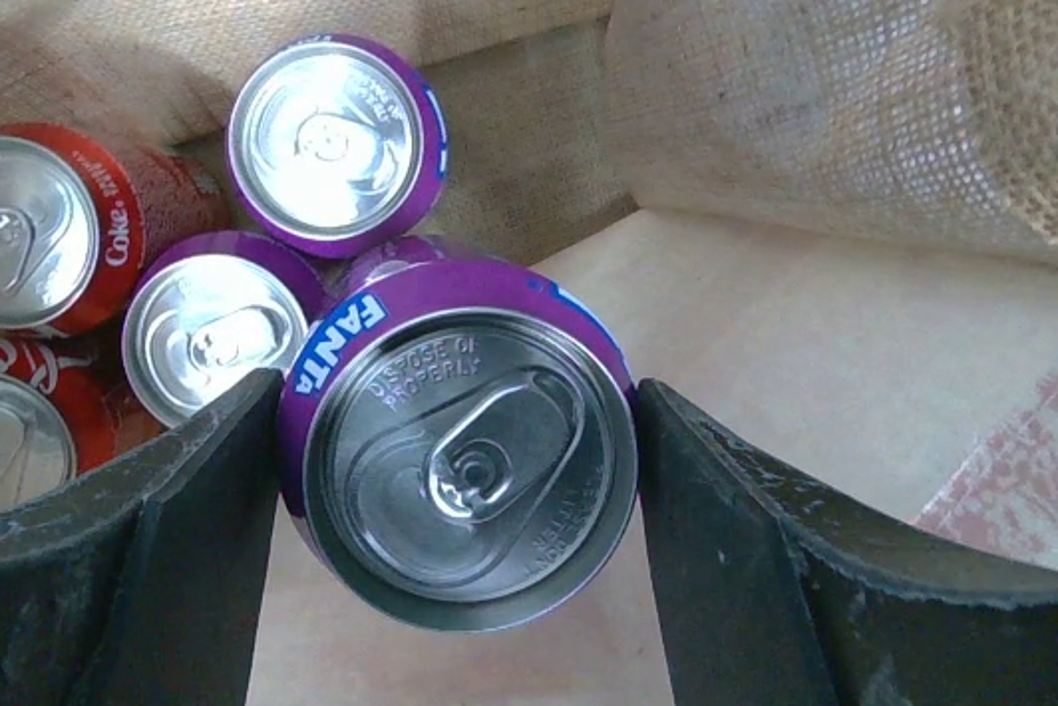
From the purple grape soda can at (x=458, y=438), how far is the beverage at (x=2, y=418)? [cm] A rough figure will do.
17

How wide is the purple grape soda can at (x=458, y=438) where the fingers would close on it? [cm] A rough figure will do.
6

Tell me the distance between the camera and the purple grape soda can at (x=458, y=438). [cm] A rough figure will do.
12

